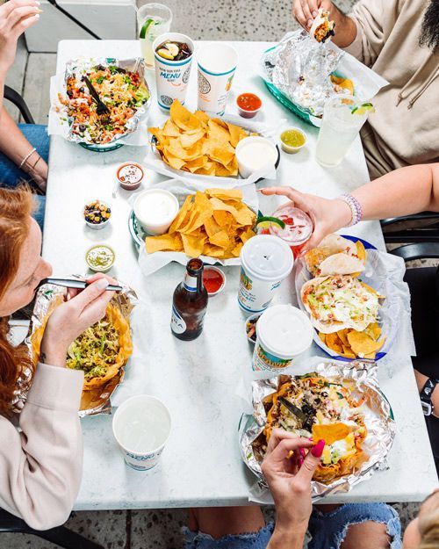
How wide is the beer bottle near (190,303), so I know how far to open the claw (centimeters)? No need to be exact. 6 cm
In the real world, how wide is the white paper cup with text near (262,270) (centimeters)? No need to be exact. 9 cm
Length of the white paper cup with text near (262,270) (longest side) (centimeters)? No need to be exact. 15 cm
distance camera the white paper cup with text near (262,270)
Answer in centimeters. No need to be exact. 146 cm
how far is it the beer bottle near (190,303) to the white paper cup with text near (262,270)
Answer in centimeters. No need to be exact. 15 cm
